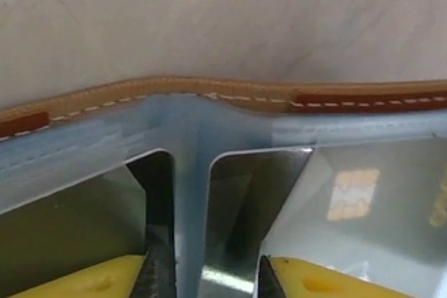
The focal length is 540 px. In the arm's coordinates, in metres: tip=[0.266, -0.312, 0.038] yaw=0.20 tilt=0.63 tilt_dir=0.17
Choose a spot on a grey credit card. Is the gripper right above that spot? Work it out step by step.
Grey credit card: pixel (375, 194)
Where the gripper would land: (202, 277)
Offset right in the picture ≈ 0.031 m
Offset up in the picture ≈ 0.011 m
Picture right, in the arm's axes = (cos(yaw), sin(yaw)) = (cos(0.20), sin(0.20)) = (0.980, 0.199)
Picture up, in the arm's axes = (-sin(yaw), cos(yaw)) = (-0.199, 0.980)
Move = offset right × picture right + offset up × picture up = 0.031 × (0.980, 0.199) + 0.011 × (-0.199, 0.980) = (0.028, 0.017) m
Target = tip + move = (0.266, -0.312) + (0.028, 0.017) = (0.294, -0.295) m
Distance to move = √(0.028² + 0.017²) = 0.033 m
Lined up (within 0.02 m)? 0.033 ≥ 0.02, so no
